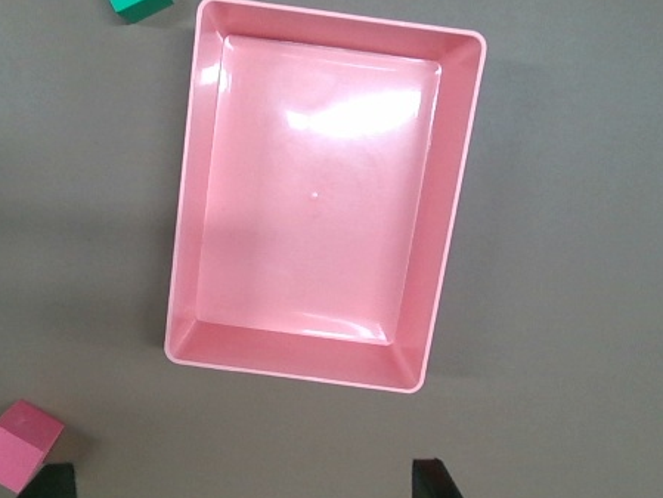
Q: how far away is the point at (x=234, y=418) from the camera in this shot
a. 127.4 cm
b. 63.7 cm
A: b
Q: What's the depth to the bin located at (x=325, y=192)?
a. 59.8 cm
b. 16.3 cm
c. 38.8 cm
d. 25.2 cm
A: a
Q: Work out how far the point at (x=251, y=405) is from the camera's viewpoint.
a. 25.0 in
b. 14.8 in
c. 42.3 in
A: a
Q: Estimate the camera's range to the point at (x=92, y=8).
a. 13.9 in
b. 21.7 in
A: b
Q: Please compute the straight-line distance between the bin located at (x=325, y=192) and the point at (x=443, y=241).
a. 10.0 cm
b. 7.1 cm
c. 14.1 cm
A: c
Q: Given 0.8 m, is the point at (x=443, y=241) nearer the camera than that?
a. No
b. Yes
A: b
